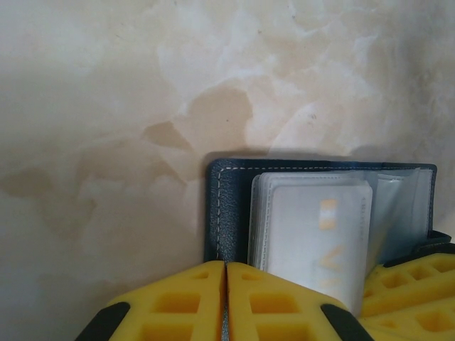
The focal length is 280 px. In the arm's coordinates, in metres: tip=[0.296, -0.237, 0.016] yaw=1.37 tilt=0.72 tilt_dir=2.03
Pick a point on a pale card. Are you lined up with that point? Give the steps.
Pale card: pixel (313, 227)
Where the gripper would land, going straight down: (218, 270)
Offset right in the picture ≈ 0.032 m
Offset up in the picture ≈ 0.014 m
Picture right, in the arm's axes = (cos(yaw), sin(yaw)) = (cos(1.37), sin(1.37)) = (0.199, 0.980)
Picture up, in the arm's axes = (-sin(yaw), cos(yaw)) = (-0.980, 0.199)
Move = offset right * picture right + offset up * picture up = 0.032 * (0.199, 0.980) + 0.014 * (-0.980, 0.199) = (-0.007, 0.034) m
Target = tip + move = (0.296, -0.237) + (-0.007, 0.034) = (0.289, -0.203) m
Length of the move = sqrt((-0.007)^2 + 0.034^2) = 0.035 m
Lined up (within 0.02 m)? 0.035 >= 0.02, so no
